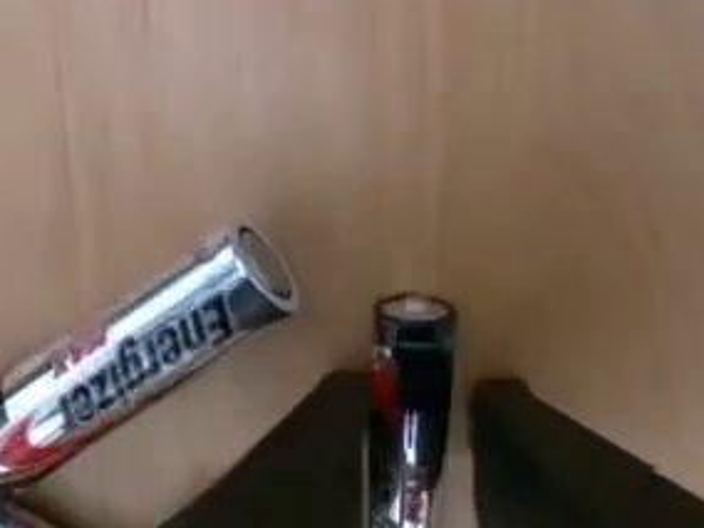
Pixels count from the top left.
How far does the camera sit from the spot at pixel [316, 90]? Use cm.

7.9cm

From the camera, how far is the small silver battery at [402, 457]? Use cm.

8.9cm

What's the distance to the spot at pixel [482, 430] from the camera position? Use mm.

87mm

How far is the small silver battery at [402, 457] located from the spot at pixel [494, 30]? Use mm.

46mm

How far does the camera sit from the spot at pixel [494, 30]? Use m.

0.076m

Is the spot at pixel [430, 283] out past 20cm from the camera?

no

